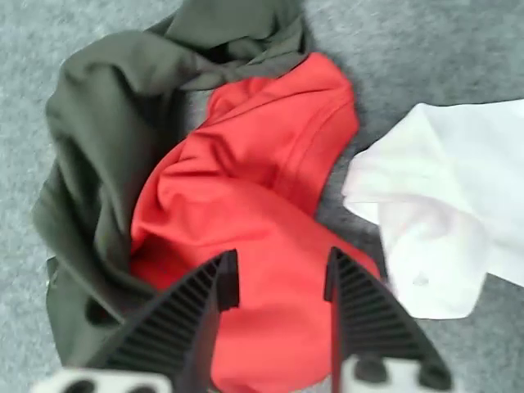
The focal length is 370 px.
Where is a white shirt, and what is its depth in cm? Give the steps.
Location: (442, 205)
Edge pixels: (433, 106), (433, 318)
Apparent size = 318 − 106 = 212 px
True size ≈ 11.3 cm
Distance = focal length × true size / apparent size = 370 × 11.3 / 212 = 19.7 cm
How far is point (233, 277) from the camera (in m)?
0.12
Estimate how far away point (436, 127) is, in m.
0.19
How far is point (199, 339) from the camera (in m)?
0.09
